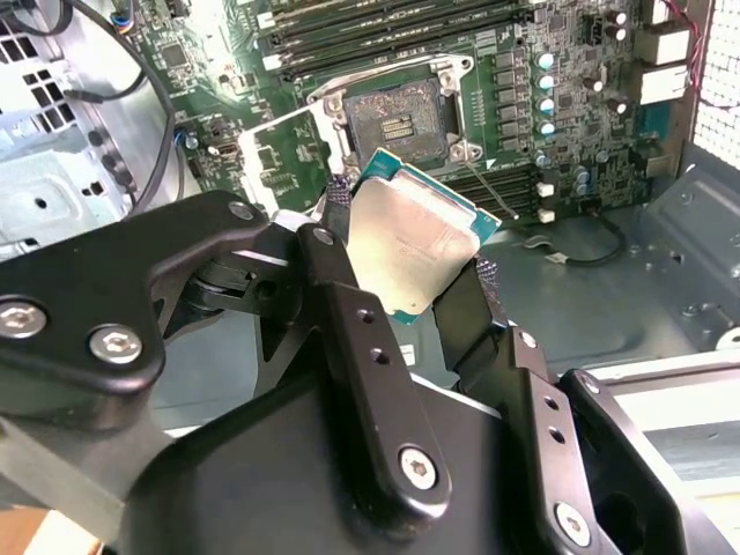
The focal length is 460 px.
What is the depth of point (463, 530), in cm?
6.4
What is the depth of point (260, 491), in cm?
5.6
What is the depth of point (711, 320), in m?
0.209
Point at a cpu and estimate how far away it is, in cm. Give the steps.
Position in the image: (416, 248)
Edge pixels: (349, 207), (457, 274)
Span in the image = √((457 - 349)² + (274 - 207)²) = 127 px
Real span ≈ 4.0 cm
Distance = focal length · real span / span in the image = 460 · 4.0 / 127 = 14.5 cm
